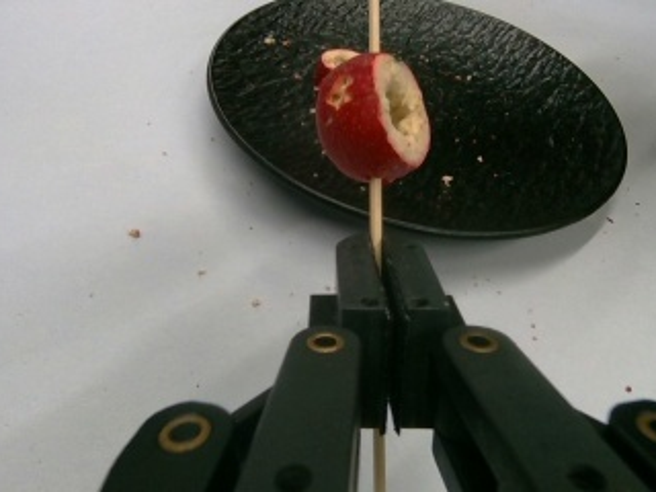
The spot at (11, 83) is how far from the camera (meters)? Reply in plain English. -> The range from the camera to the spot at (11, 83) is 0.219 metres.
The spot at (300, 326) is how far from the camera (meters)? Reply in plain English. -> The range from the camera to the spot at (300, 326) is 0.154 metres.
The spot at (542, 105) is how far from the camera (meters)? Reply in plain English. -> The range from the camera to the spot at (542, 105) is 0.241 metres.
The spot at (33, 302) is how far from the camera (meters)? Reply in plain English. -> The range from the camera to the spot at (33, 302) is 0.148 metres.
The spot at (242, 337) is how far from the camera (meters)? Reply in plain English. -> The range from the camera to the spot at (242, 337) is 0.149 metres.
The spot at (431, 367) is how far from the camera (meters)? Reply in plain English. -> The range from the camera to the spot at (431, 367) is 0.076 metres.
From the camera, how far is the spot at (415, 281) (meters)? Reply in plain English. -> The distance between the lens and the spot at (415, 281) is 0.084 metres.
